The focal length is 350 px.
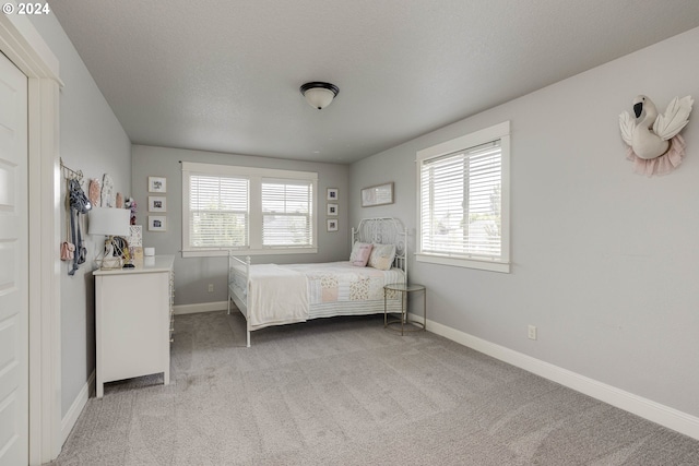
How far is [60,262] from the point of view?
1.98 m

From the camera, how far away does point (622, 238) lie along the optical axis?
2.41 meters

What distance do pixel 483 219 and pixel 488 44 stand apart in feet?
5.66

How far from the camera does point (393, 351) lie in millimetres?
3467

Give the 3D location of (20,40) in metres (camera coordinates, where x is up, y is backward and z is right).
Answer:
(0.82, -1.50, -1.40)

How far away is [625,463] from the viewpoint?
1.82 m

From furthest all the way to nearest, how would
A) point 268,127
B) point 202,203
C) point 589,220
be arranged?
1. point 202,203
2. point 268,127
3. point 589,220

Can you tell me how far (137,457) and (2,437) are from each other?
58cm

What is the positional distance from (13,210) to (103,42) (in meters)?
1.21

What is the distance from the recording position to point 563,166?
9.07ft

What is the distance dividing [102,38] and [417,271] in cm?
367

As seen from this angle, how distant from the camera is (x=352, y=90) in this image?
2.93 metres

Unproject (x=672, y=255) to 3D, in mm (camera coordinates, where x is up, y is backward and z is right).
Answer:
(-141, -2174, 1987)

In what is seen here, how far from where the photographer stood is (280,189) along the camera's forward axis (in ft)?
18.5

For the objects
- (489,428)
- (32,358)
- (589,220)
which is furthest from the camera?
(589,220)

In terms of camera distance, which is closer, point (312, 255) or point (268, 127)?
point (268, 127)

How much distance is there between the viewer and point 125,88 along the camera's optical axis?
2.91m

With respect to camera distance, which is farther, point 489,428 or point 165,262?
point 165,262

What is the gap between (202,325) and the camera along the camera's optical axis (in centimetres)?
439

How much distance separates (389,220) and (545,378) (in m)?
2.71

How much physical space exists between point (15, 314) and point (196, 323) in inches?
117

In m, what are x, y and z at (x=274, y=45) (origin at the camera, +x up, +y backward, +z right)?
(1.18, -2.23, -0.47)

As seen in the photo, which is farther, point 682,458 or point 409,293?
point 409,293
